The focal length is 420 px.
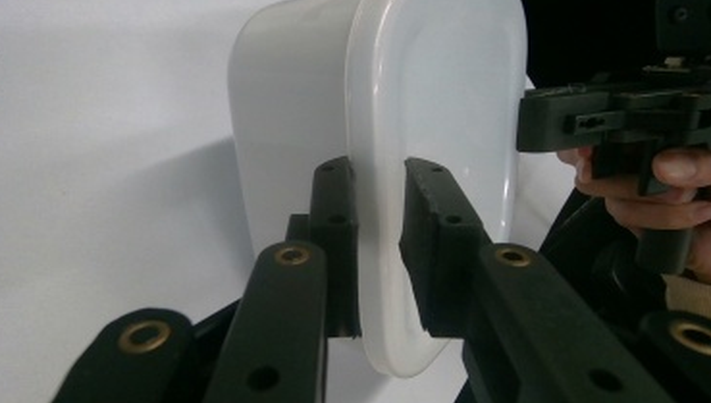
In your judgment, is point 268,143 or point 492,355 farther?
point 268,143

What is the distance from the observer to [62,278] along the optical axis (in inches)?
4.99

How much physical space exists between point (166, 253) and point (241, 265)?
0.097 feet

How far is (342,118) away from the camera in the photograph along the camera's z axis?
4.72 inches

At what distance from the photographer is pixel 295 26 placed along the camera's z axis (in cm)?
13.4

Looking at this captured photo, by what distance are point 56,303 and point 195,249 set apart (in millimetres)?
47

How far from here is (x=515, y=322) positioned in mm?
60

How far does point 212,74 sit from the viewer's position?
0.635 ft

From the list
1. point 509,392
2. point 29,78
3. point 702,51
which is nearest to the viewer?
point 509,392

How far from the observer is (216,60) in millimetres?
198

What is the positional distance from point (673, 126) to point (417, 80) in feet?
0.397

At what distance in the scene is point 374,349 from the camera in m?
0.135

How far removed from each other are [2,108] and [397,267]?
0.136 metres

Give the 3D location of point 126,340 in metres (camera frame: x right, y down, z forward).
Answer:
(-0.032, 0.019, 0.058)

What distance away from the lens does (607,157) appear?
0.217m

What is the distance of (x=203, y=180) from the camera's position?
17.1cm

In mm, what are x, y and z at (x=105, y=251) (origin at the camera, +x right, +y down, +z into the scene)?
(-83, 17, 137)

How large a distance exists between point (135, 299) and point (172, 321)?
91mm

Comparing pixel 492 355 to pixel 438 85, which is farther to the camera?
pixel 438 85

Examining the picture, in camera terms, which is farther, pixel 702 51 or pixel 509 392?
pixel 702 51

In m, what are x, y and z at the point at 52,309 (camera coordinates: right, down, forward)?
(-0.090, 0.032, 0.122)

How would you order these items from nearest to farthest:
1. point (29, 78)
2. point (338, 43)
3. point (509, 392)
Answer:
point (509, 392) < point (338, 43) < point (29, 78)

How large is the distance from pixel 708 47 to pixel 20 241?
1.004ft
